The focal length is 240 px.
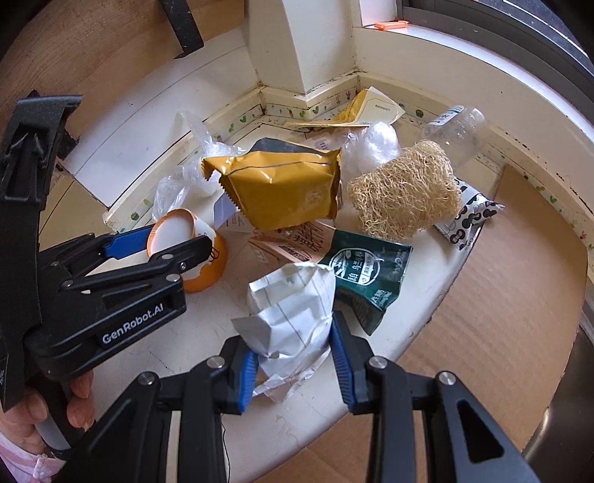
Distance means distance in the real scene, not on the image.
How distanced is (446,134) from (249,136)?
0.751 feet

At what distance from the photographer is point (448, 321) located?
133mm

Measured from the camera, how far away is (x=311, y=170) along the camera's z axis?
0.393 feet

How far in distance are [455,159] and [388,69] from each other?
147 millimetres

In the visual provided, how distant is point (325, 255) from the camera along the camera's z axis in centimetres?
15.4

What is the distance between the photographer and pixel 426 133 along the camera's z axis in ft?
0.593

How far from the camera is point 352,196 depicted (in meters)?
0.155

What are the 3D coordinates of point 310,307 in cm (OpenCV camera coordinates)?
(0.5, 2.5, 8.8)

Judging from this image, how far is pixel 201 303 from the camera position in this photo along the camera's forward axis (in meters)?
0.184

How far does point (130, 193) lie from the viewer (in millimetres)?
226

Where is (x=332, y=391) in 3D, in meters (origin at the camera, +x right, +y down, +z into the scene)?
(0.024, 0.099, 0.134)

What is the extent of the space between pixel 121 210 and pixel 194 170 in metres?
0.114

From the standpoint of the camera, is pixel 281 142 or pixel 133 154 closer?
pixel 281 142

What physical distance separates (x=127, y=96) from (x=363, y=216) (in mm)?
259

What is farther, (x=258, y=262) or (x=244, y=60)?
(x=244, y=60)

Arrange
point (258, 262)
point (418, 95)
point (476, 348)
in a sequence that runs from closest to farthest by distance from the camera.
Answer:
1. point (476, 348)
2. point (258, 262)
3. point (418, 95)

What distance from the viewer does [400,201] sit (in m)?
0.145

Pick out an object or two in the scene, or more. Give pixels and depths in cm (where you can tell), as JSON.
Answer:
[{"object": "mustard-yellow foil packet", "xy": [279, 187], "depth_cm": 12.2}, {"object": "clear plastic bottle", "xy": [455, 134]}, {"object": "dark green pouch", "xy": [368, 276], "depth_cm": 13.4}]
